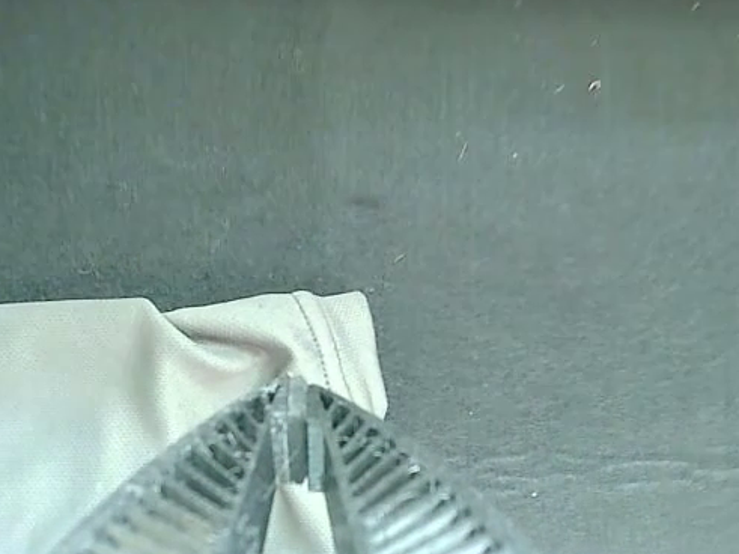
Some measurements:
Query: Is the point at (617, 419) nearer to the camera than the point at (21, 529), or the other way round?
Result: the point at (21, 529)
Query: If I'm looking through this camera, how far away is the grey shirt near (36, 407), in metres?
Result: 0.229 m
Query: What is the depth value of the point at (106, 345), in metres?
Result: 0.233 m
Query: I want to know how far the point at (602, 333) is from the camera. (in metres)
Result: 0.280 m
Query: Which is at less depth: the point at (431, 387) or the point at (9, 339)?
Result: the point at (9, 339)
Query: Taking depth into account, what's the distance between the grey shirt near (36, 407) and the point at (617, 419), in metres?
Result: 0.220 m
